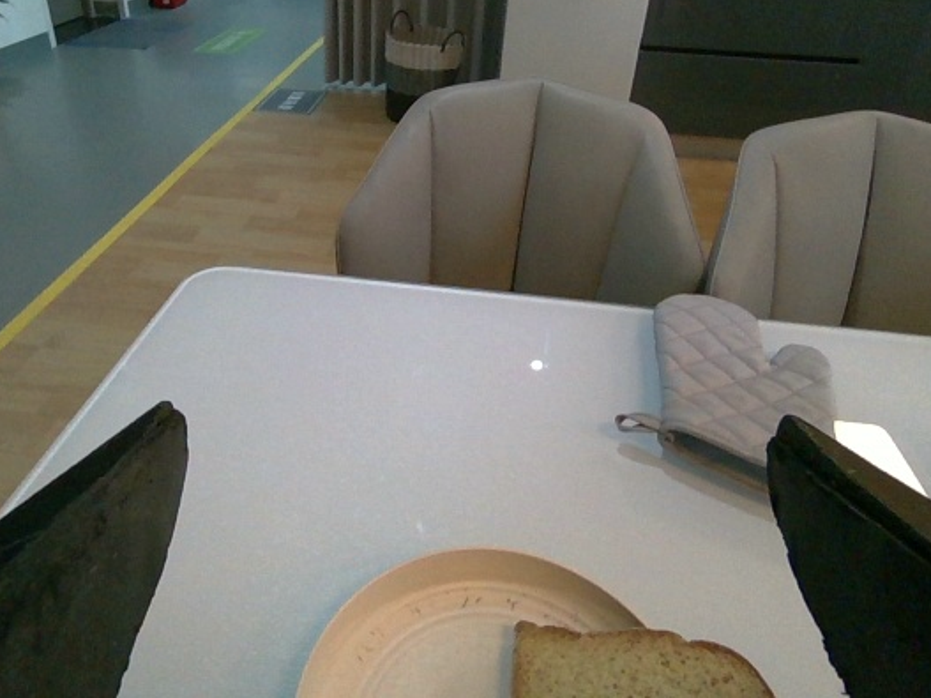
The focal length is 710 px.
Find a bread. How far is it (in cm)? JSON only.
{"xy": [557, 661], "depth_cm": 39.8}
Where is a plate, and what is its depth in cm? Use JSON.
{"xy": [428, 628], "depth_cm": 43.8}
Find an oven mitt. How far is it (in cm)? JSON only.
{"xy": [725, 396], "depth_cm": 59.9}
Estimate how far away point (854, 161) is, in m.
0.855
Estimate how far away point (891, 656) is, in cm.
7.7
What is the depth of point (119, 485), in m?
0.080
